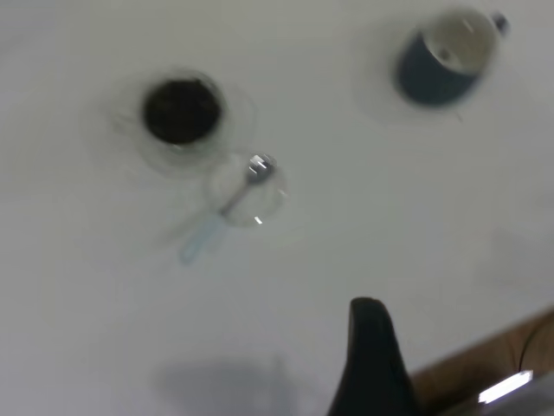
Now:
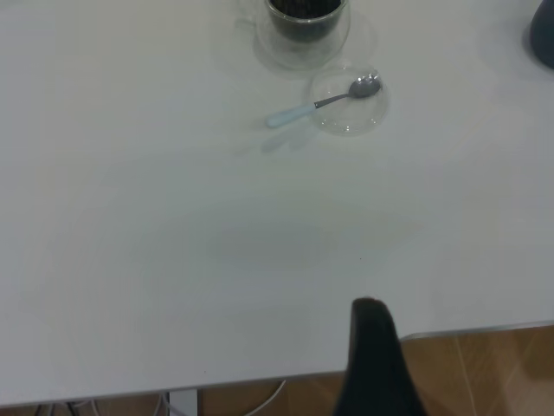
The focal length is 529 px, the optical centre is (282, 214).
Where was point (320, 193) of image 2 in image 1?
[248, 294]
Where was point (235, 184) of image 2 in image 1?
[166, 309]
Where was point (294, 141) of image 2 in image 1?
[209, 246]
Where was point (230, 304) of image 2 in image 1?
out of view
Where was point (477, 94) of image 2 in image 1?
[361, 149]
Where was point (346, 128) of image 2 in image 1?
[254, 219]
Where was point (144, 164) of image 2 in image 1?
[70, 315]
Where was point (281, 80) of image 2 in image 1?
[177, 181]
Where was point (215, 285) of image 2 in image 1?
out of view
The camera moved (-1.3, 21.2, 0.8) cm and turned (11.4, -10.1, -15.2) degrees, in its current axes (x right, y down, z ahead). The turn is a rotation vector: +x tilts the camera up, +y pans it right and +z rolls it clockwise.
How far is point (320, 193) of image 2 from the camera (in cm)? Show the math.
Match in image 1: (248, 294)
Lens distortion: small
Corrected for the turn = (248, 294) rotated by (-11.4, 10.1, 15.2) degrees = (306, 406)
Parallax in y = 406 - 193 = 213 px
Pixels from centre = 406 - 214 = 192 px
Depth = (focal length * move down - pixels from centre * move ahead) / parallax = (529 * 21.2 - 192 * 0.8) / 213 = (11214.8 - 153.6) / 213 = 11061.2 / 213 = 51.9 cm
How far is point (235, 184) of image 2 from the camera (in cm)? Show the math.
Match in image 1: (166, 309)
Lens distortion: small
Corrected for the turn = (166, 309) rotated by (-11.4, 10.1, 15.2) degrees = (221, 395)
Parallax in y = 395 - 184 = 211 px
Pixels from centre = 395 - 214 = 181 px
Depth = (focal length * move down - pixels from centre * move ahead) / parallax = (529 * 21.2 - 181 * 0.8) / 211 = (11214.8 - 144.8) / 211 = 11070 / 211 = 52.5 cm
